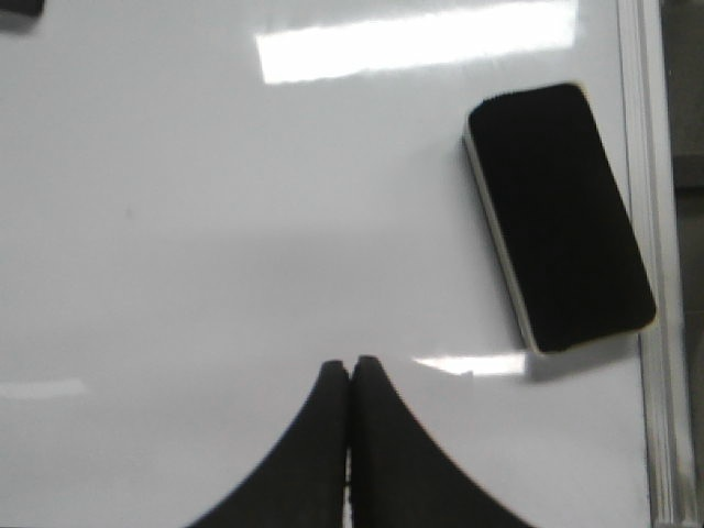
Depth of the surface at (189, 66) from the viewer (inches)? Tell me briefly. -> The camera sees the surface at (189, 66) at a depth of 11.1 inches.
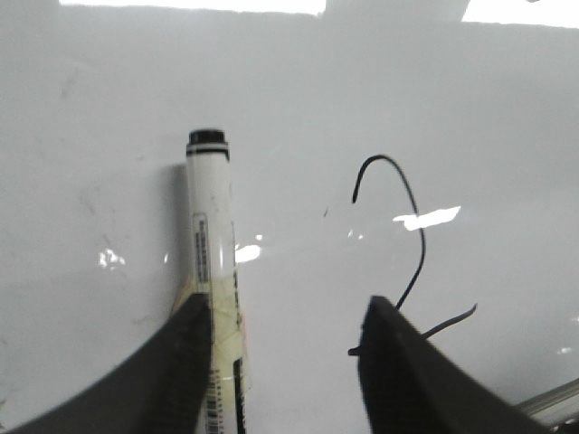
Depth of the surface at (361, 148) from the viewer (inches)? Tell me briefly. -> The camera sees the surface at (361, 148) at a depth of 7.7 inches.
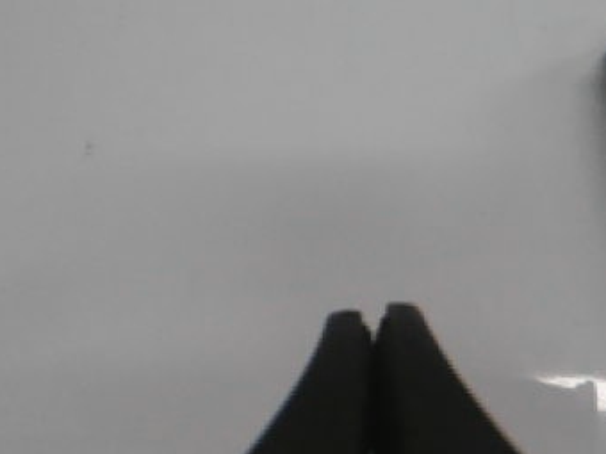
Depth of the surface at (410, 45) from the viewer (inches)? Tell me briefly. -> The camera sees the surface at (410, 45) at a depth of 11.0 inches.
